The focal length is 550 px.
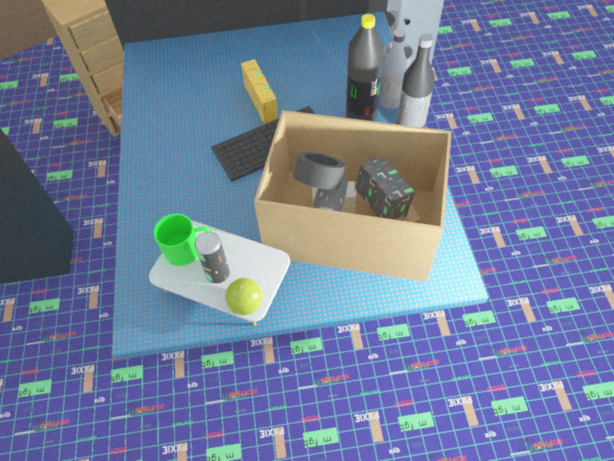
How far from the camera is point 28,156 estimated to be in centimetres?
264.8

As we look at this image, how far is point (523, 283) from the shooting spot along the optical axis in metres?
2.205

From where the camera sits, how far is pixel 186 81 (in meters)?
1.646

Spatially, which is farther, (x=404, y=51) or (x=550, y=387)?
(x=550, y=387)

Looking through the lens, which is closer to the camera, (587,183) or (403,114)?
(403,114)

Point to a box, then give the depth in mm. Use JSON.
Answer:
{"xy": [259, 91], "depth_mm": 1491}

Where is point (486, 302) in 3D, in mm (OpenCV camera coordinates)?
(702, 280, 2165)

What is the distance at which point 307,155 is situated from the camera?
121.0cm

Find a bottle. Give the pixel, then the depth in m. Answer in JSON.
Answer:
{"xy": [417, 87], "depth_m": 1.339}

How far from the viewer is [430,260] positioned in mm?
1182

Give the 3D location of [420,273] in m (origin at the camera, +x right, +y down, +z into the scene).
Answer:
(0.253, 0.095, 1.233)

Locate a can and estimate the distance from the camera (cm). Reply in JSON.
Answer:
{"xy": [212, 257], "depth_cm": 110.5}

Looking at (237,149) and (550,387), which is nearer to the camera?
(237,149)

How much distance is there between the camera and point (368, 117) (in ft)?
4.926

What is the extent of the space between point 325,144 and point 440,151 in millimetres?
268

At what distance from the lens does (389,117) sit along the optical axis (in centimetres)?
154.0

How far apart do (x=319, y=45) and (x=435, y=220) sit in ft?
2.572

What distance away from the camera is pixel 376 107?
4.897 ft

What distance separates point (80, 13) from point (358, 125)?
1526 mm

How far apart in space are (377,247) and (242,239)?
0.309 m
